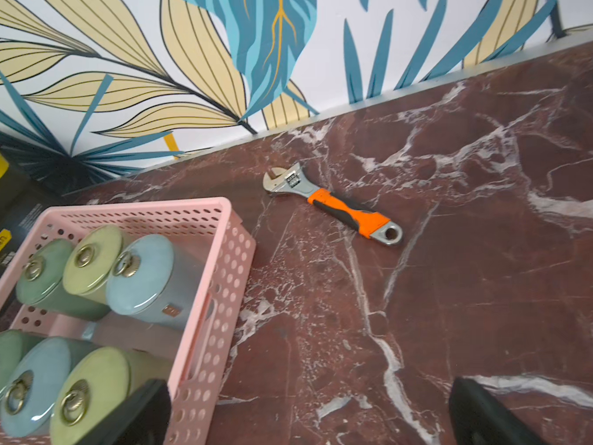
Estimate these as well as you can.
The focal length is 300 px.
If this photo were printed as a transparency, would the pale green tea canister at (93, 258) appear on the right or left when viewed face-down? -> Right
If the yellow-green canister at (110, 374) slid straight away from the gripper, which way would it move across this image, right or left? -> Left
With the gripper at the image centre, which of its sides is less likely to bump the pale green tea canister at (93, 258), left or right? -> Right
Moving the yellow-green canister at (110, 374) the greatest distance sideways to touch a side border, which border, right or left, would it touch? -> Right
